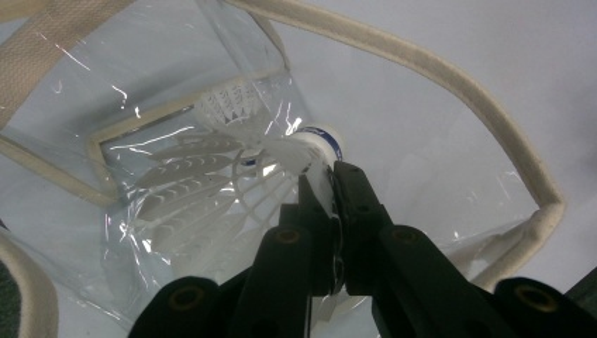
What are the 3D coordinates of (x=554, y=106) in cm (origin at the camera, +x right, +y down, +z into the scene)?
(33.0, -8.1, 39.2)

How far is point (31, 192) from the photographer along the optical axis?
0.261 metres

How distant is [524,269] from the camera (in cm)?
33.6

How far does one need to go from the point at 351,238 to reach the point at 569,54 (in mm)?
520

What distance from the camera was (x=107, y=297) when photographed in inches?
10.21

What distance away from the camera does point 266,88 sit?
12.49 inches

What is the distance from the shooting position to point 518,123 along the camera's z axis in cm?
37.6

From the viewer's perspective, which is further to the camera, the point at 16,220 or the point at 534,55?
the point at 534,55

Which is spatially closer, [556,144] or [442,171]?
[442,171]

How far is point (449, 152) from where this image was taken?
1.143 feet

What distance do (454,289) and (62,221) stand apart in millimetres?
312

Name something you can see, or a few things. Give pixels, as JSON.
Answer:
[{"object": "white feathered shuttlecock", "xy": [282, 158]}]

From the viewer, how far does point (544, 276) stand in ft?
1.114

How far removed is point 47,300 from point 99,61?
0.275 m

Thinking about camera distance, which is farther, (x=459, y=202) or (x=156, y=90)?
(x=459, y=202)

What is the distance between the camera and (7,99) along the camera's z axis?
7.26 inches

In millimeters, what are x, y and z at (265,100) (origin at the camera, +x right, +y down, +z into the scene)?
(-34, -70, 313)

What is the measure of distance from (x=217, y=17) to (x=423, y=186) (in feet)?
0.944
